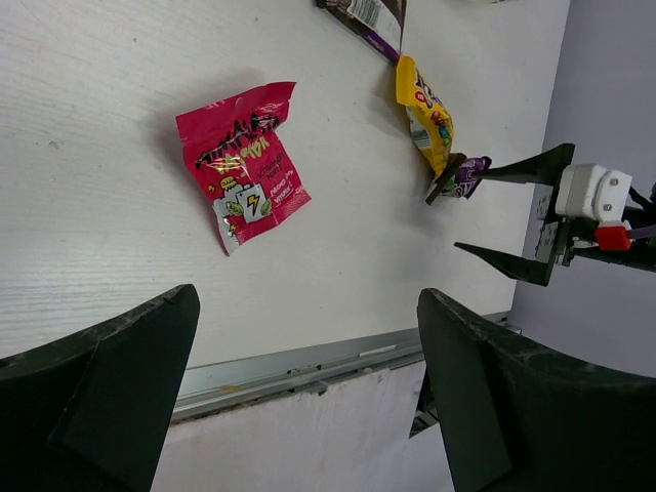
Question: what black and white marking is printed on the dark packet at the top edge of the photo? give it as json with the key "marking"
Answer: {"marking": "barcode"}

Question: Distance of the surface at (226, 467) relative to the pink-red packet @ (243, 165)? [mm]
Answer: 238 mm

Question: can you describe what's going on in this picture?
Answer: a few snack-style packets are lying on a pale white surface, with a pink-red one by itself and a dark one, a yellow one and a purple one in a line to its right. a second black gripper reaches in from the right, near the purple packet. the dark jaws of the camera's own gripper show at the bottom corners.

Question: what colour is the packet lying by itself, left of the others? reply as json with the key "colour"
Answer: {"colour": "pink-red"}

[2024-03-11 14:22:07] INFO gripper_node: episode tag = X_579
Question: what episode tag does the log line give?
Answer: X_579

